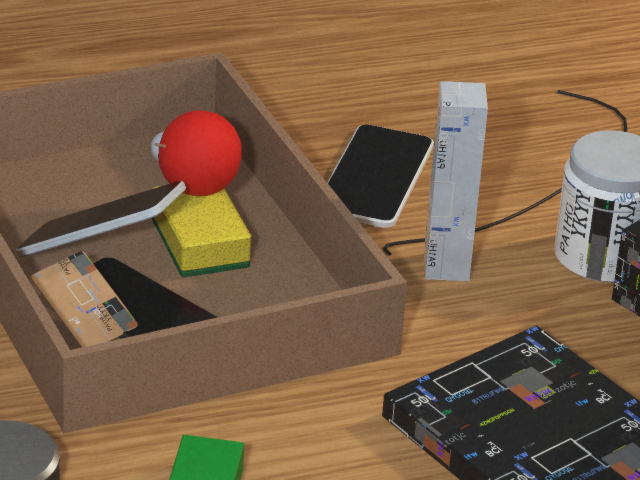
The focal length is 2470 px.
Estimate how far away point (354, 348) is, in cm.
205.3
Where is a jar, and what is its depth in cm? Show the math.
Pixel: (598, 202)
Opposite edges: (590, 279), (610, 131)
Span in the image = sqrt((610 - 590)^2 + (279 - 131)^2) = 149 px
Physical span ≈ 13.3 cm
Depth = focal length * physical span / span in the image = 2470 * 13.3 / 149 = 220.5 cm
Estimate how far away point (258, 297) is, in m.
2.132
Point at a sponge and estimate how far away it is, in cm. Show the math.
Pixel: (204, 234)
Opposite edges: (169, 253), (240, 217)
Span in the image = sqrt((240 - 169)^2 + (253 - 217)^2) = 80 px
Physical span ≈ 7.0 cm
Depth = focal length * physical span / span in the image = 2470 * 7.0 / 80 = 216.1 cm
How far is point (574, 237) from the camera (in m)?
2.167
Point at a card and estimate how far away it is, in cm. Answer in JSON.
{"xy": [84, 300], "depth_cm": 207.6}
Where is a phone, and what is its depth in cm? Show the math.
Pixel: (101, 218)
Opposite edges: (21, 243), (180, 194)
Span in the image = sqrt((180 - 21)^2 + (243 - 194)^2) = 166 px
Physical span ≈ 15.1 cm
Depth = focal length * physical span / span in the image = 2470 * 15.1 / 166 = 224.7 cm
